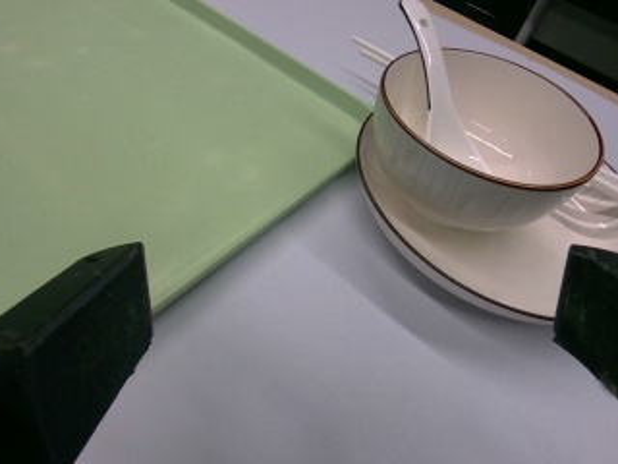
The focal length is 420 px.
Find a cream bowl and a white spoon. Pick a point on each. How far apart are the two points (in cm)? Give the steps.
Cream bowl: pixel (532, 130), depth: about 24.8 cm
White spoon: pixel (445, 136), depth: about 24.1 cm
Gap in the image plane: about 5.4 cm
Depth gap = 24.8 - 24.1 = 0.7 cm
Distance = sqrt(gap in the image plane^2 + depth gap^2) = sqrt(5.4^2 + 0.7^2) = 5.4 cm
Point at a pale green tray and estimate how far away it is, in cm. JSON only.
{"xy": [116, 124], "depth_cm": 25.3}
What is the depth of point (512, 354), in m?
0.207
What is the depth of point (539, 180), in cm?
23.7
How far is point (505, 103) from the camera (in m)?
0.255
